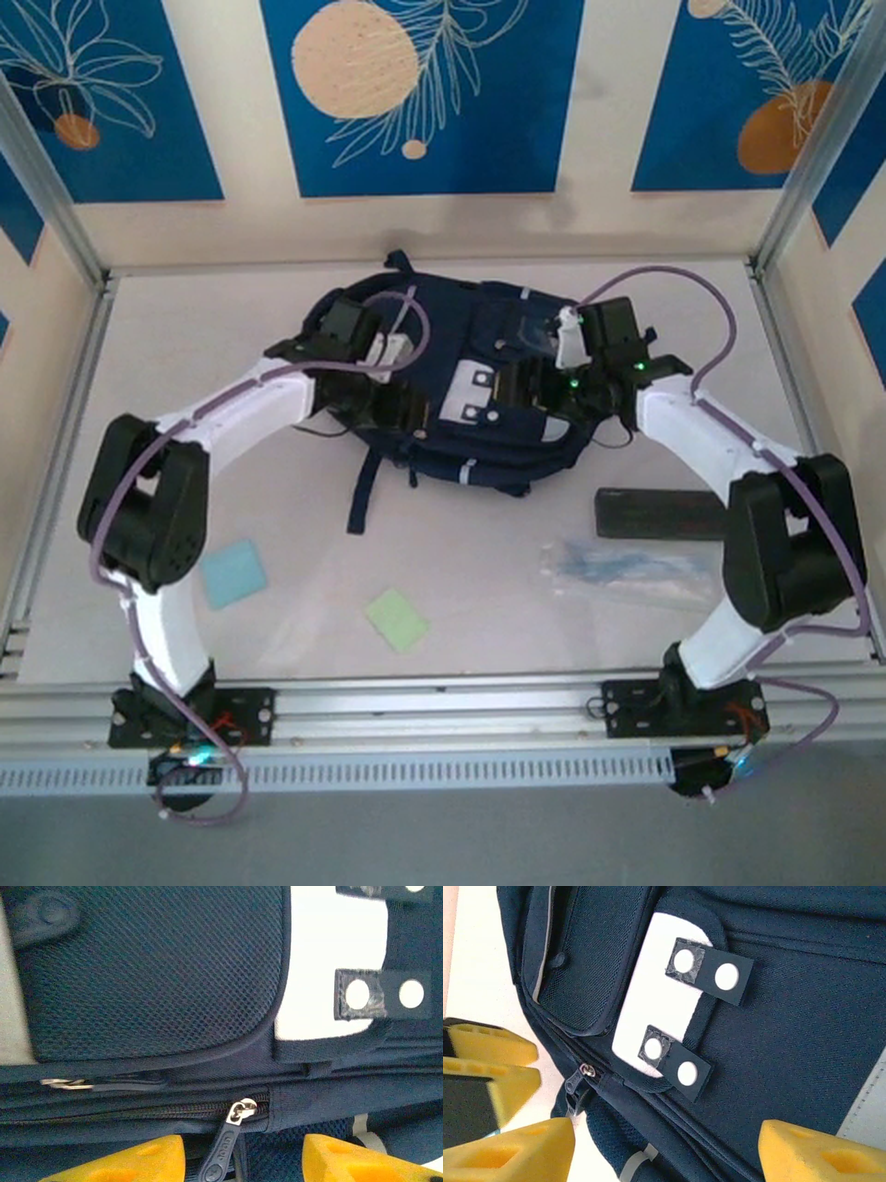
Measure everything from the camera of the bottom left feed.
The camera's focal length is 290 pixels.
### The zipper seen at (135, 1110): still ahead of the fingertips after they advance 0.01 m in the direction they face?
Yes.

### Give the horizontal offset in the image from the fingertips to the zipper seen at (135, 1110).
Left 4.3 cm.

